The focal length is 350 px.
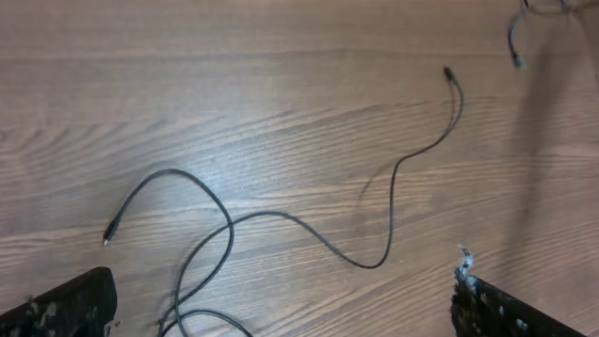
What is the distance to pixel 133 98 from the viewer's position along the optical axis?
45.1 centimetres

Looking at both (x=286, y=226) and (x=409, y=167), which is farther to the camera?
(x=409, y=167)

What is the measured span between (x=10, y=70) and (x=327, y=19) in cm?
45.2

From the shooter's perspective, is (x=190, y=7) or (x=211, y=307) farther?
(x=190, y=7)

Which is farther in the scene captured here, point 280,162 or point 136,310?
point 280,162

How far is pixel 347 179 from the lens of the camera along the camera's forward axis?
55.0 cm

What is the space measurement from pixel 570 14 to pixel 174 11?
2.909 feet

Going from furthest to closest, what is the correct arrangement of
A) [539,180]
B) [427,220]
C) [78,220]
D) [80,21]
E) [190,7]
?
[539,180] → [427,220] → [190,7] → [80,21] → [78,220]

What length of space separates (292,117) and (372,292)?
29.7 cm

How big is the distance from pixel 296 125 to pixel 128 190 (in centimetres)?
25.3

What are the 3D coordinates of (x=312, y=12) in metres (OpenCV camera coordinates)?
(0.021, -0.257, 0.568)

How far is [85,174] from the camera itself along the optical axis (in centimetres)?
41.9

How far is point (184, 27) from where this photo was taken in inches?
19.23

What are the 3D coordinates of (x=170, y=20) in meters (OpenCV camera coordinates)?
(-0.184, -0.209, 0.482)

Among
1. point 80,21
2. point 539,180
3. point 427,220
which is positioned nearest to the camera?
point 80,21

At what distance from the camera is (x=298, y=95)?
53.9cm

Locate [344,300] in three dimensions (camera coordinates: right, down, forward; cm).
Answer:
(6.8, 19.7, 52.2)

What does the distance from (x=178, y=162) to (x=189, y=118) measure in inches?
2.47

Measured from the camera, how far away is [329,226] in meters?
0.528

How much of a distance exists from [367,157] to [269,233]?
0.203m

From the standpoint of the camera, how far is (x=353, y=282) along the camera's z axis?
0.531 m

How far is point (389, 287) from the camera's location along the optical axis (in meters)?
0.552

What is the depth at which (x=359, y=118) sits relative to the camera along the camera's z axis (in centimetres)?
57.3
